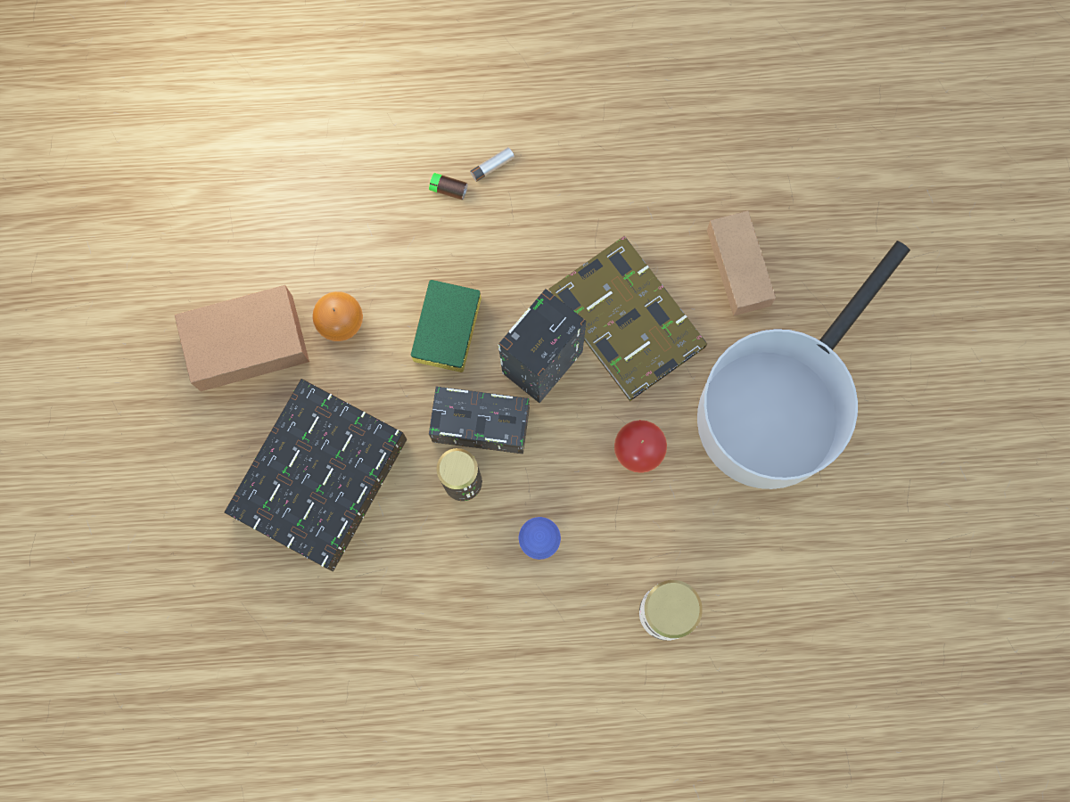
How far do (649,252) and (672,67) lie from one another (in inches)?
11.12

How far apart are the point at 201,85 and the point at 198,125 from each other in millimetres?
60

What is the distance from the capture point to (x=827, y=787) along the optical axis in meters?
1.862

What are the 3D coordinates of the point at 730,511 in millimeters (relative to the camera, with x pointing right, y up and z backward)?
(267, -151, -1932)

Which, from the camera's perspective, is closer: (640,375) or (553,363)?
(553,363)

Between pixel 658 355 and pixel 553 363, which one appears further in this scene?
pixel 658 355

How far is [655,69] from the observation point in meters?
2.056

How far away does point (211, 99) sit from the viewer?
2052mm

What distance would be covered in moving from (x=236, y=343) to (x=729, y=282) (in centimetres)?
67.9

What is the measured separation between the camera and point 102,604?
1915 millimetres

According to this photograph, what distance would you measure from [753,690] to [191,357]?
87.7 centimetres

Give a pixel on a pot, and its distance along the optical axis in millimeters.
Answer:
(785, 397), 1957 millimeters

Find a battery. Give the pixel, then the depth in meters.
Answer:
[492, 164], 2.011 meters

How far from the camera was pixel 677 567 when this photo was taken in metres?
1.918

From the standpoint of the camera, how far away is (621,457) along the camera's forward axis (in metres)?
1.898

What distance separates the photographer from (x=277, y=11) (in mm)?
2078

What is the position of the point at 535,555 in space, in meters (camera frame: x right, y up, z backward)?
(0.001, -0.206, -1.881)

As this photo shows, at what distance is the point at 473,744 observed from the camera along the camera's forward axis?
187.6 cm
